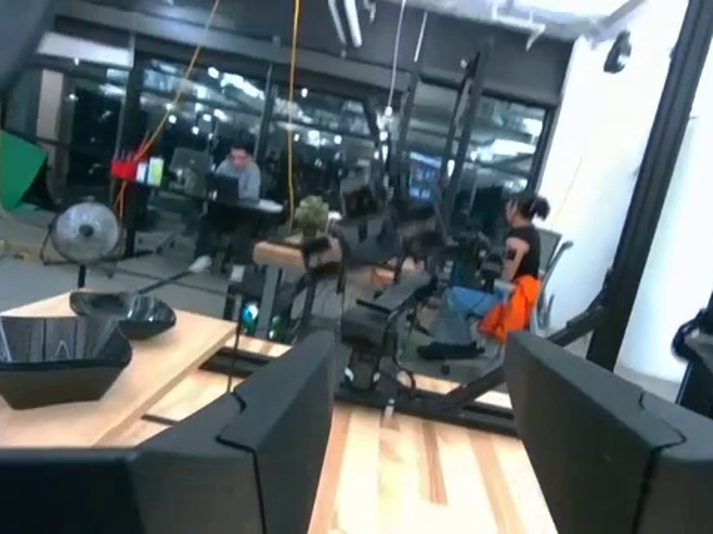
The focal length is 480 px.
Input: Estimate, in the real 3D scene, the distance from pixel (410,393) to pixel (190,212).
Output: 393.5 cm.
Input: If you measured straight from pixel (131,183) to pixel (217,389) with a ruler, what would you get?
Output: 377.2 cm.
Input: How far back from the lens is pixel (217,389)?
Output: 72.9 cm.
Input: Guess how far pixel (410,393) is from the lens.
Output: 79.5 cm.
